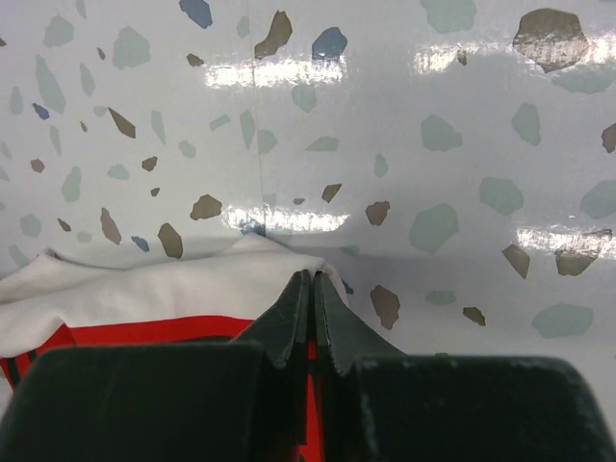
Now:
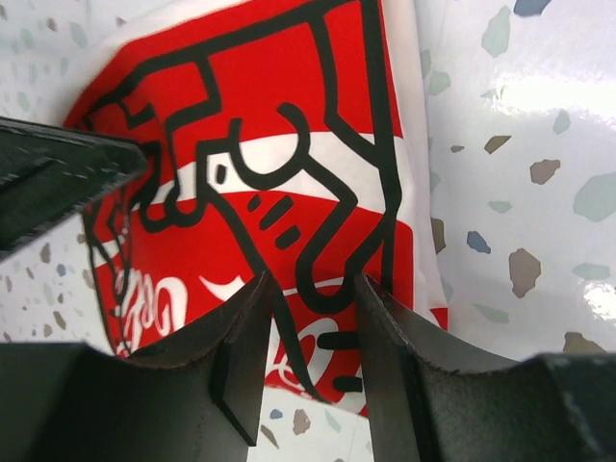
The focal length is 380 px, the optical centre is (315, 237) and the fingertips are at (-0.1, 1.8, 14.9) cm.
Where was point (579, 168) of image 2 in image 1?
[406, 206]
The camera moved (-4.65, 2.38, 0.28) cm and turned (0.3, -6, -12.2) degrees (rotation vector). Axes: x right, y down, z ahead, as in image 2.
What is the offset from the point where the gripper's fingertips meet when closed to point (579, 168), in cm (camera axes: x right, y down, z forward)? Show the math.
Same point in image 1: (406, 206)
Lens distortion: small
Corrected for the turn = (406, 206) rotated by (-0.3, 6, 12.2) degrees = (453, 232)
Parallax in x = 453 - 579 = -126 px
Pixels from centre = 453 - 315 = 138 px
Depth = (focal length × move right - pixels from centre × move ahead) / parallax = (380 × (-4.65) - 138 × 0.28) / (-126) = (-1767 - 38.64) / (-126) = -1805.64 / (-126) = 14.3 cm
Right of the camera ≈ 10.1 cm
Down from the camera ≈ -2.6 cm
Offset = (right, down, depth) - fingertips = (10.1, -2.6, 14.3) - (-0.1, 1.8, 14.9) = (10.2, -4.4, -0.6) cm
Would closing now pinch that exact spot? no
